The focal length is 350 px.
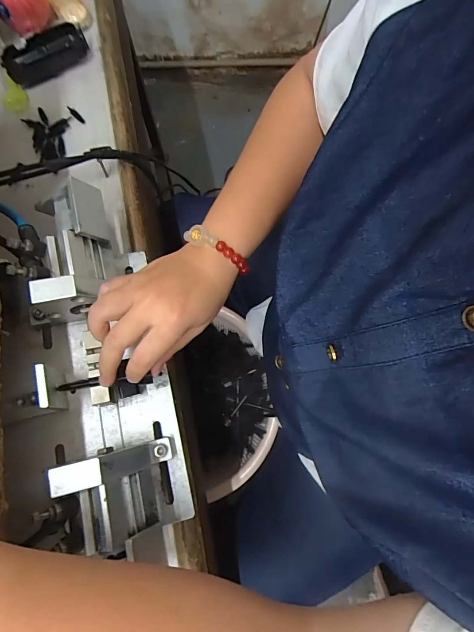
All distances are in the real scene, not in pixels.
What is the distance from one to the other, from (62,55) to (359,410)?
590 millimetres

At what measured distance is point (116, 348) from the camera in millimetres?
279

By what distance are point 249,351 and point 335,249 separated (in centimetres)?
37.2

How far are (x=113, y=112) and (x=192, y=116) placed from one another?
99.0 cm

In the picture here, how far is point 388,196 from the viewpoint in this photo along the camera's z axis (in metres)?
0.20

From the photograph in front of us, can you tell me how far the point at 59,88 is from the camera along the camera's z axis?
474 millimetres

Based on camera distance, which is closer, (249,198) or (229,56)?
(249,198)

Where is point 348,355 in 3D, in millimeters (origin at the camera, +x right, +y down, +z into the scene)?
(76, 27, 235)

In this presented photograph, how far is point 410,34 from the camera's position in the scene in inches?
7.33

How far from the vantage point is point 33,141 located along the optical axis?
0.45 meters

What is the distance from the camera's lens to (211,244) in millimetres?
315

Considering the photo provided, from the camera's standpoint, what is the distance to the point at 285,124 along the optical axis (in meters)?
0.31

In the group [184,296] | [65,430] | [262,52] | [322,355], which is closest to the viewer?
[322,355]

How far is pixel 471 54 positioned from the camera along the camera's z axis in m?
0.17

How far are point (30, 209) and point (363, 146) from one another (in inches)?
16.77

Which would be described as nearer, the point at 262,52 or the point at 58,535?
the point at 58,535

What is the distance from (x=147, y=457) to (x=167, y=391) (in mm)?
71

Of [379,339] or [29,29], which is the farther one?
[29,29]

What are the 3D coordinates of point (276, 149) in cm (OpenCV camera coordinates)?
(3.6, -15.2, 31.9)

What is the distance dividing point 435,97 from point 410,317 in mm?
120

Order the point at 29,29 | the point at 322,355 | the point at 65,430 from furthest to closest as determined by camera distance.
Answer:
the point at 29,29 → the point at 65,430 → the point at 322,355

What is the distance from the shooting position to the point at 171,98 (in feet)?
4.27

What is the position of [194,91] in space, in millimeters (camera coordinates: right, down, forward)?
(-163, -856, 1337)
